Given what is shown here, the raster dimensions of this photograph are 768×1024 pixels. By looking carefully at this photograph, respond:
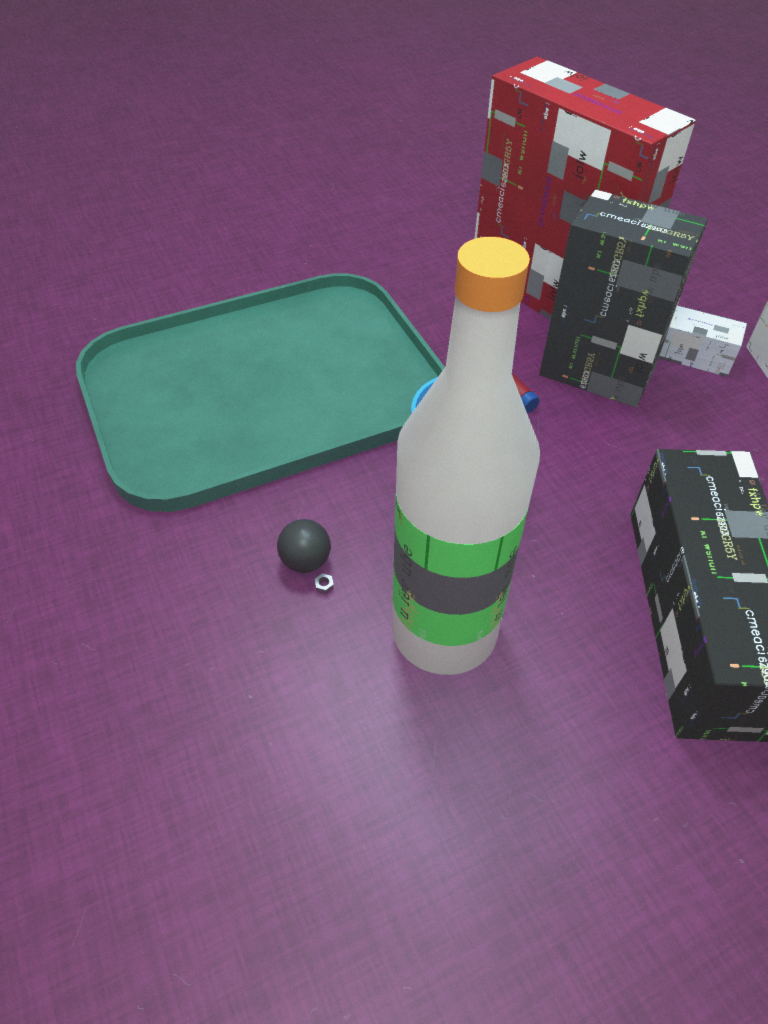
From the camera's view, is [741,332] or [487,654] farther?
[741,332]

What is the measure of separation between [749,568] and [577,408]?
9.81 inches

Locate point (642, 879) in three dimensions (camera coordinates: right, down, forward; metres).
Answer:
(0.151, 0.214, 0.458)

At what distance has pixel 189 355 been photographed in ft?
2.442

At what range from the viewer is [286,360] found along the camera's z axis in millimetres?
741

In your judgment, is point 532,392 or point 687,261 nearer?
point 687,261

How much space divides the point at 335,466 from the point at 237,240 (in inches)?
14.16

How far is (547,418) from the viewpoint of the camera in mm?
699

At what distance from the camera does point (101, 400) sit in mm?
705

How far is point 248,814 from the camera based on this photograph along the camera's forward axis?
479 mm

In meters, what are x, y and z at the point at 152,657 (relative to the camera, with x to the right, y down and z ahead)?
(-0.161, 0.101, 0.546)

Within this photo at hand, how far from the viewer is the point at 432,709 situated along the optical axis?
1.718ft

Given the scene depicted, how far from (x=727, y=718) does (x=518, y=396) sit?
0.255 m

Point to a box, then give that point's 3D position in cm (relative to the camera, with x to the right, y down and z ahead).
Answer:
[703,341], at (29.2, -15.6, 71.9)

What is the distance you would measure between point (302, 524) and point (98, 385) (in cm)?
27.8

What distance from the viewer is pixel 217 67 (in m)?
1.160

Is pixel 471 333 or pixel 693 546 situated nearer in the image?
pixel 471 333

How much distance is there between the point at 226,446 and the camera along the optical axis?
2.198 ft
